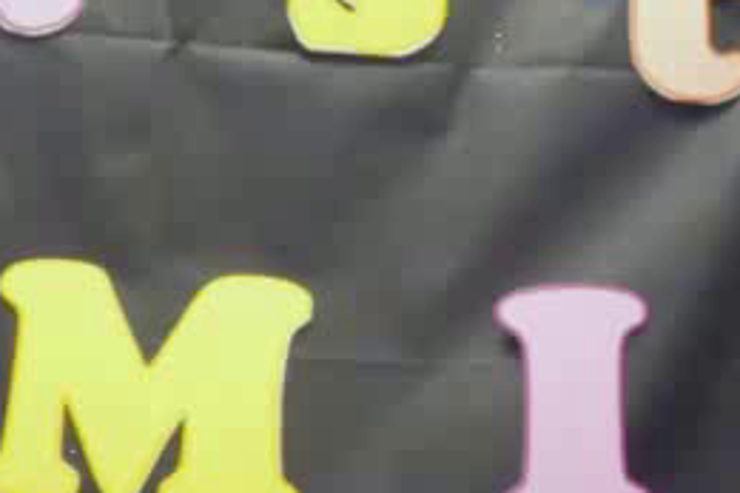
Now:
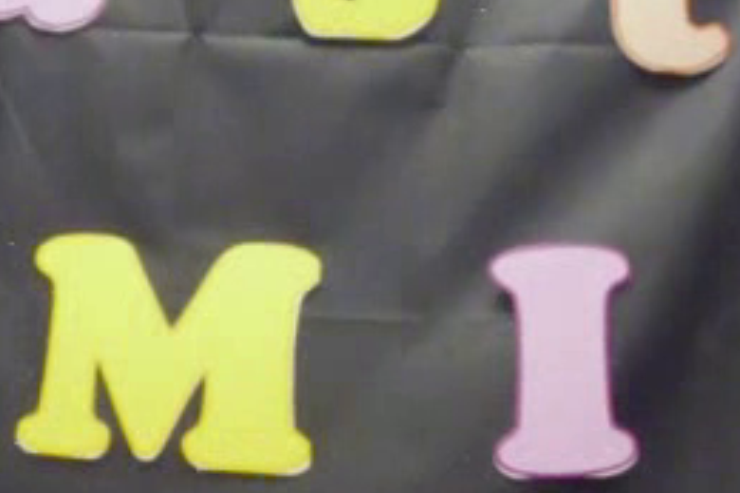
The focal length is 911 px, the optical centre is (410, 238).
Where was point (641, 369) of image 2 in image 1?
[656, 419]
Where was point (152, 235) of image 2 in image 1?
[128, 261]
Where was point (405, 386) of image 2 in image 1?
[402, 432]
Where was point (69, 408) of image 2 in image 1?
[35, 449]
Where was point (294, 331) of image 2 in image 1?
[282, 371]
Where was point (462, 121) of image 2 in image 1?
[468, 146]
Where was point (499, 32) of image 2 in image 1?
[509, 52]
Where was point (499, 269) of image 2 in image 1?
[506, 309]
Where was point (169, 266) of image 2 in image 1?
[146, 296]
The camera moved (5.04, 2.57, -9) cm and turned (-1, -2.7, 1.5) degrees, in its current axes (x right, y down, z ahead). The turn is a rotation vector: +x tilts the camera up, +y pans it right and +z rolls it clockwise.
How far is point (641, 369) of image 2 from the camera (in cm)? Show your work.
Same point in image 1: (656, 419)
Lens distortion: too large to triangulate
Depth by eye ≈ 104.7 cm
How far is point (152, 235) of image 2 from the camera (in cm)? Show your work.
Same point in image 1: (128, 261)
Lens distortion: too large to triangulate
Depth by eye ≈ 109.3 cm
